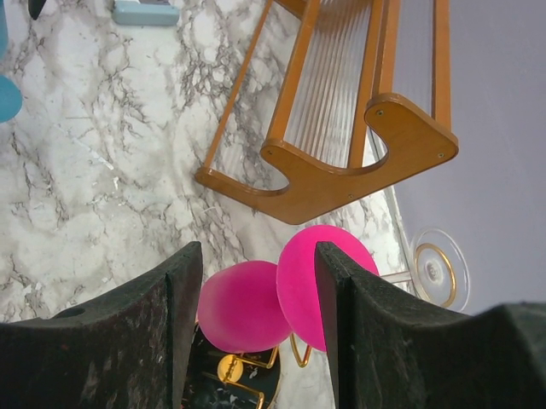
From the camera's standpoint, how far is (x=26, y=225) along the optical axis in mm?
385

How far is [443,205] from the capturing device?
65.9cm

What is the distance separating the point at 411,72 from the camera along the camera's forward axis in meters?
0.382

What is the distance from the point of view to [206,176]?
489mm

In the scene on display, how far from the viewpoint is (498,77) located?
1.856 feet

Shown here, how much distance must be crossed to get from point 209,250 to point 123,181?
152 millimetres

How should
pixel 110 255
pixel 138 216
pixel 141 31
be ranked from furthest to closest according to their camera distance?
1. pixel 141 31
2. pixel 138 216
3. pixel 110 255

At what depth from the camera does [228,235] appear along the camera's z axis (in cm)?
51.0

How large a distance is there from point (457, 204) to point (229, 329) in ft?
1.779

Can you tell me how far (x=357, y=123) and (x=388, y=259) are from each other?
0.306 meters

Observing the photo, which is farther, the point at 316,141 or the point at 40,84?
the point at 316,141

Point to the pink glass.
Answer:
(246, 307)

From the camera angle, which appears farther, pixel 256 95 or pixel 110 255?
pixel 256 95

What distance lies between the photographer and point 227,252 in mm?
501

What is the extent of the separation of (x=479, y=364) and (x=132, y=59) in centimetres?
58.8

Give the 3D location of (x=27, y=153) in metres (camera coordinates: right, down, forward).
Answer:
(-0.302, -0.064, 0.406)

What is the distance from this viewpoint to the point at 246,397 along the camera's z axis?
0.432 metres

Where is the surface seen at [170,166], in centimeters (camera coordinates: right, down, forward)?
(-15.4, -5.8, 49.5)
